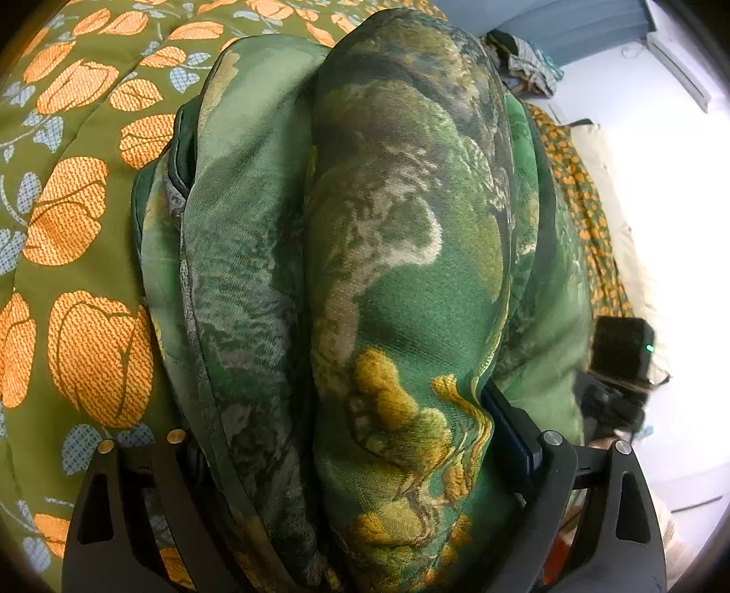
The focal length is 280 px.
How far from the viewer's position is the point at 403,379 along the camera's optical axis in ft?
0.16

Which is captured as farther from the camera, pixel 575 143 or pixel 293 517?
pixel 575 143

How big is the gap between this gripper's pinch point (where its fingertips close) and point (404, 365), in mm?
85

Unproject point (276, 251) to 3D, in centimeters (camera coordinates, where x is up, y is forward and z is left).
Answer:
(1.2, 6.2, 2.0)

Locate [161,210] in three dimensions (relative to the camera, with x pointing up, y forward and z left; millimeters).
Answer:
(30, 71, 66)

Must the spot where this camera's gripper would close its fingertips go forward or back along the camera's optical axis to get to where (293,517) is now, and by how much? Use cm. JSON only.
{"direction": "back", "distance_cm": 7.4}

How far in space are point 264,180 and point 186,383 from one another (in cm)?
6.3

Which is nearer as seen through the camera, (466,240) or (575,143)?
(466,240)

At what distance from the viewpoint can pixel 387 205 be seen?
0.05 m

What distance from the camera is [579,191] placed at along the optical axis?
102.2cm

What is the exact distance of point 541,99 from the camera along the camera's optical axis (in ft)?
5.19

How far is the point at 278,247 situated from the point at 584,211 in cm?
153.9

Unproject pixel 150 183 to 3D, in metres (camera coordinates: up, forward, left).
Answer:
(0.044, 0.074, 0.077)

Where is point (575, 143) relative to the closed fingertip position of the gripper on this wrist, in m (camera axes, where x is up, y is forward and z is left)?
(1.086, 1.096, -1.391)

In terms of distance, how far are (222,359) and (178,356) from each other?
2.7cm

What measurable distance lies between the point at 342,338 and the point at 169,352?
0.06 metres

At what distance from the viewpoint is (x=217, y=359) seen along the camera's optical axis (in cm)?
6.0

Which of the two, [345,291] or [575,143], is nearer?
[345,291]

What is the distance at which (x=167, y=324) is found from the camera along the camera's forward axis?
72 mm

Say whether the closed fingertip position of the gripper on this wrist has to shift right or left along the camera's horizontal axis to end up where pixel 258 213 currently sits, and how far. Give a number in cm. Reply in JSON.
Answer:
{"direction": "left", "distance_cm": 2.4}

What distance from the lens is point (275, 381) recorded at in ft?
0.20

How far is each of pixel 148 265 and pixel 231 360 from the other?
0.05 meters

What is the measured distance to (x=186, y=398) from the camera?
0.233 ft

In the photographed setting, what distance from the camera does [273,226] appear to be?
61 mm
